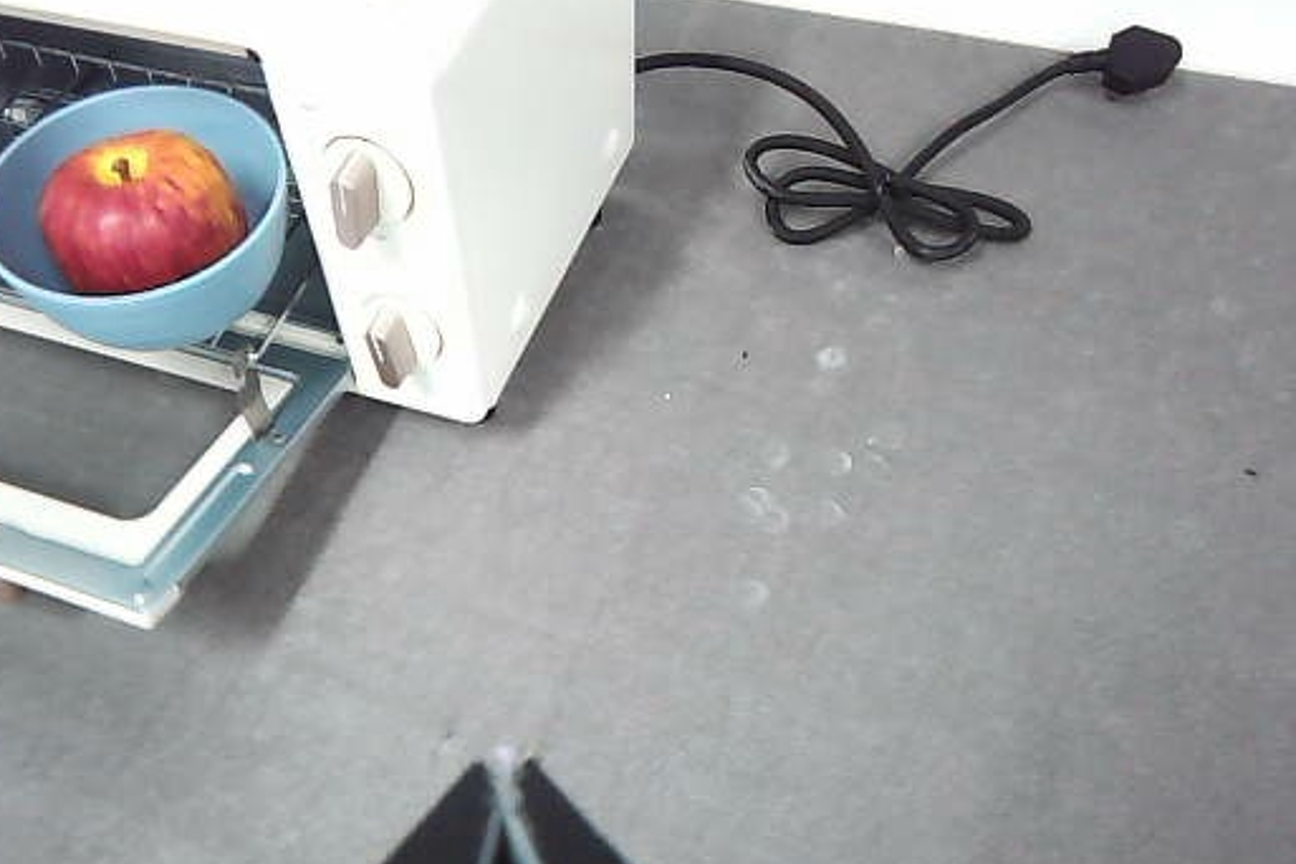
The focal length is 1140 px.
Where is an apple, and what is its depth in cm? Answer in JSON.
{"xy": [142, 208], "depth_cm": 41.9}
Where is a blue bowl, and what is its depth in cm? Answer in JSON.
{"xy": [175, 314], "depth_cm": 41.4}
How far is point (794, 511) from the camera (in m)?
0.51
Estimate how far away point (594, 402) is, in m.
0.55
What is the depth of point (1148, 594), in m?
0.47
